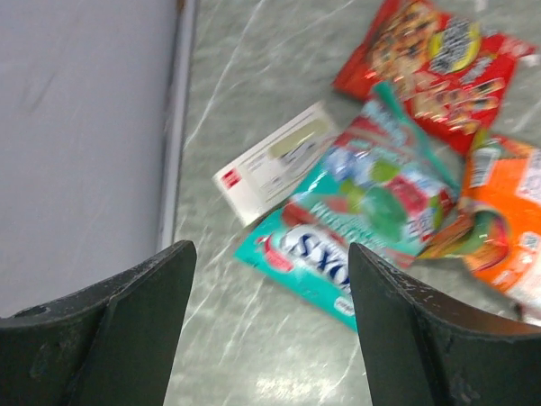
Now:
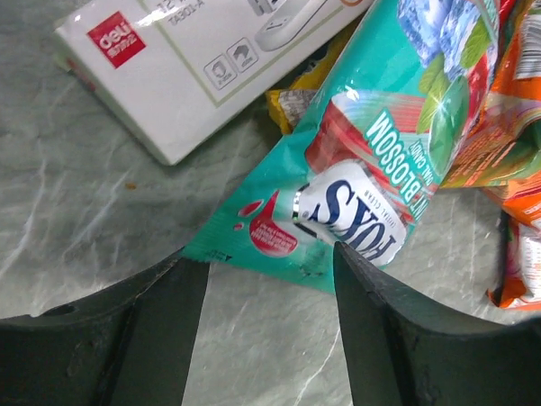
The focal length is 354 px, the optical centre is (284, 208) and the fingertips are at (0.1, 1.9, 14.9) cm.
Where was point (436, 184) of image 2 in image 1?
[397, 250]
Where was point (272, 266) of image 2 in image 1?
[281, 276]
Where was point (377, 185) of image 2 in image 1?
[335, 241]
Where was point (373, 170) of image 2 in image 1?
[329, 232]
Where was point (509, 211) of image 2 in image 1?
[483, 282]
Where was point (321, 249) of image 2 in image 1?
[308, 274]
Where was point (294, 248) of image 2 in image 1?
[291, 269]
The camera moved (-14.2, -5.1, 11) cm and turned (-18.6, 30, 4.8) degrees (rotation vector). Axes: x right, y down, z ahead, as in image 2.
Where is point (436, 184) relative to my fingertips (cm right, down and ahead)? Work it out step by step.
In image 1: (397, 250)
Lens distortion: small
With the camera's turn undone = (397, 250) rotated by (18.6, -30, -4.8) degrees = (204, 130)
Shift in x = 204 - 436 = -232 px
Pixels from centre = 204 - 284 = -80 px
Depth = (focal length * move right - pixels from centre * move ahead) / shift = (354 * (-14.2) - (-80) * 11) / (-232) = (-5026.8 - (-880)) / (-232) = -4146.8 / (-232) = 17.9 cm
Right of the camera = (x - centre x) * depth / focal length = (436 - 284) * 17.9 / 354 = 7.7 cm
Down from the camera = (y - centre y) * depth / focal length = (184 - 208) * 17.9 / 354 = -1.2 cm
From the fingertips = (right, down, depth) - fingertips = (7.7, -1.2, 17.9) - (0.1, 1.9, 14.9) = (7.6, -3.1, 3.0) cm
Between the fingers? no
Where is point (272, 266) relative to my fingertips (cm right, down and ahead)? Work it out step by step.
In image 1: (281, 276)
Lens distortion: small
With the camera's turn undone = (281, 276) rotated by (18.6, -30, -4.8) degrees = (77, 168)
Shift in x = 77 - 272 = -195 px
Pixels from centre = 77 - 284 = -207 px
Depth = (focal length * move right - pixels from centre * move ahead) / shift = (354 * (-14.2) - (-207) * 11) / (-195) = (-5026.8 - (-2277)) / (-195) = -2749.8 / (-195) = 14.1 cm
Right of the camera = (x - centre x) * depth / focal length = (272 - 284) * 14.1 / 354 = -0.5 cm
Down from the camera = (y - centre y) * depth / focal length = (266 - 208) * 14.1 / 354 = 2.3 cm
From the fingertips = (right, down, depth) - fingertips = (-0.5, 2.3, 14.1) - (0.1, 1.9, 14.9) = (-0.6, 0.4, -0.8) cm
Between the fingers? yes
